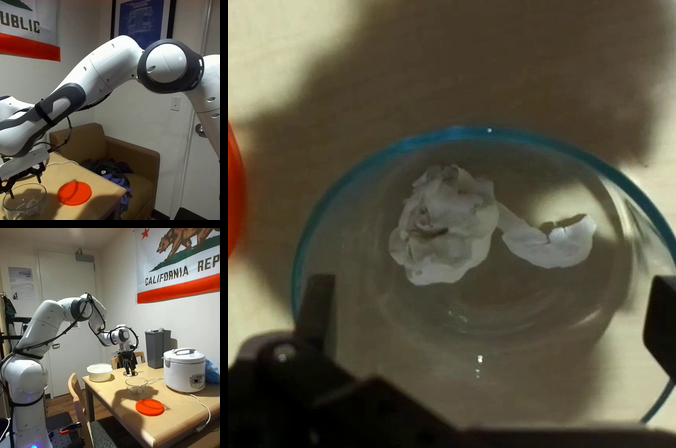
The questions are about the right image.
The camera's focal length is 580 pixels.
**Question:** Say the depth of the white napkin at x=444, y=226. Report lengths in inches.
**Answer:** It's 10 inches away.

**Question:** Say the depth of the spot at x=670, y=342. Report lengths in inches.
**Answer:** It's 6 inches away.

**Question:** Say the depth of the spot at x=549, y=241. Report lengths in inches.
**Answer:** It's 11 inches away.

**Question:** Say the depth of the spot at x=632, y=392. Report lengths in inches.
**Answer:** It's 12 inches away.

**Question:** Say the depth of the spot at x=323, y=183. Report lengths in inches.
**Answer:** It's 11 inches away.

**Question:** Say the depth of the spot at x=241, y=88. Report lengths in inches.
**Answer:** It's 11 inches away.

